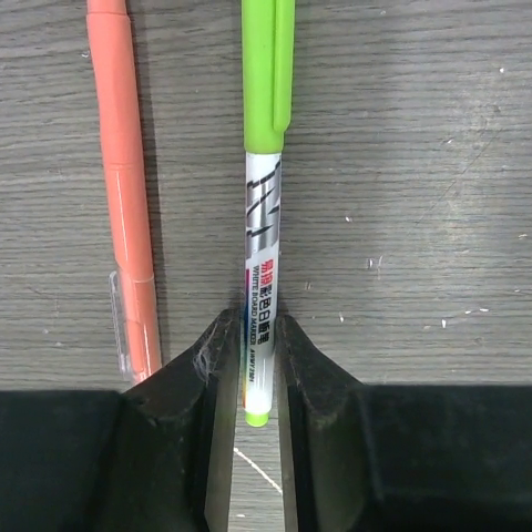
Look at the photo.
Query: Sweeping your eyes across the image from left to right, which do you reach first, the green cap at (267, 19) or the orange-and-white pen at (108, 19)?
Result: the orange-and-white pen
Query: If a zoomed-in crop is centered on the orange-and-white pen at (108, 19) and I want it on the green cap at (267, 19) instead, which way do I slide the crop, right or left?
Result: right
